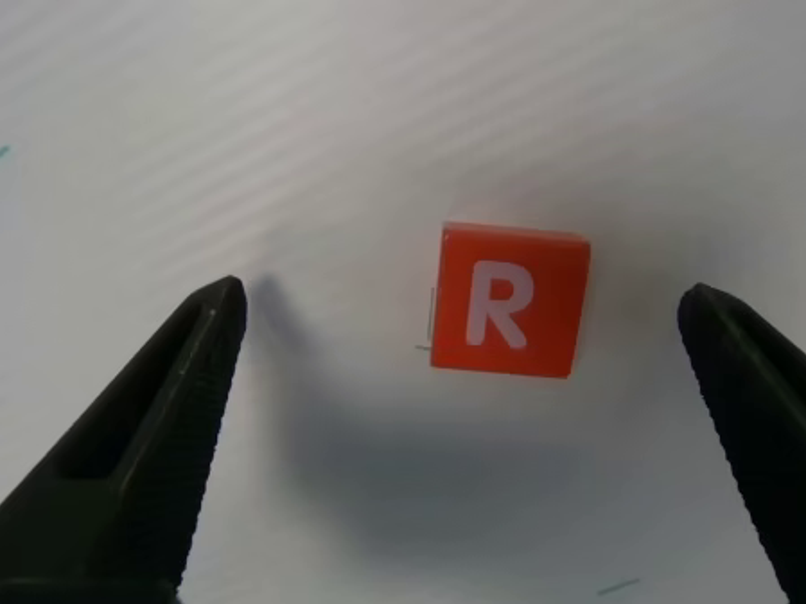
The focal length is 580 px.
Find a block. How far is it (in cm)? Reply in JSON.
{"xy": [514, 270], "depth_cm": 11.4}
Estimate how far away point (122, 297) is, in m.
0.135
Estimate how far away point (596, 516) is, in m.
0.147
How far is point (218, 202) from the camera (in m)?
0.128
